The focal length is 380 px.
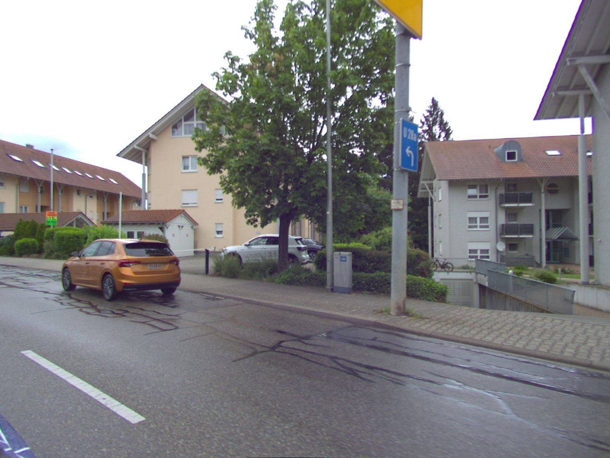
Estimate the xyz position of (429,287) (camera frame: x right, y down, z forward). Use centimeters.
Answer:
(298, 136, 921)

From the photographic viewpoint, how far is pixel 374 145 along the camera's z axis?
10.5 m

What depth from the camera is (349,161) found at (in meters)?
13.1

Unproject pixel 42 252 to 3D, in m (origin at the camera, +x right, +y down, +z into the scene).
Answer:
(-18.38, 1.58, 26.02)

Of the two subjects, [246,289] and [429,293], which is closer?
[429,293]

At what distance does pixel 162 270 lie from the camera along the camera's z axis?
839cm

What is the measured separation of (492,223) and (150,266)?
3428 centimetres

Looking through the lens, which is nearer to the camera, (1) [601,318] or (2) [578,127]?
(1) [601,318]

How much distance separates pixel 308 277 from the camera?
11.4 metres

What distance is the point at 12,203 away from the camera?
131ft

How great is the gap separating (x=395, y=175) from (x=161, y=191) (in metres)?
27.8

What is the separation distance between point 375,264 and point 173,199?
23.2 meters

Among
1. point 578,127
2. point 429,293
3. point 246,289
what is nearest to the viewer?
point 429,293

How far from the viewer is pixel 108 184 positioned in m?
58.3

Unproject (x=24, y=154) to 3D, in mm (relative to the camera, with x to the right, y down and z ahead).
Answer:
(-35084, -8995, 46398)

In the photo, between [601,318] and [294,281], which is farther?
[601,318]

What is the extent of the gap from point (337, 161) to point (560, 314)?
1014 cm

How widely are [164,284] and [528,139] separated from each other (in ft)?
141

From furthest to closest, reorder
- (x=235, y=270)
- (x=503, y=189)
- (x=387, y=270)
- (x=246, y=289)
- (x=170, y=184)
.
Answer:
(x=503, y=189), (x=170, y=184), (x=235, y=270), (x=387, y=270), (x=246, y=289)

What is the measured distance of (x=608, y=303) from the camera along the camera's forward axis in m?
14.5

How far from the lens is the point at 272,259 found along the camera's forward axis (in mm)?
16549

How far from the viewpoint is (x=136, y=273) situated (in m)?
8.03

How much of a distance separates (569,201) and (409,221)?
37.1 m
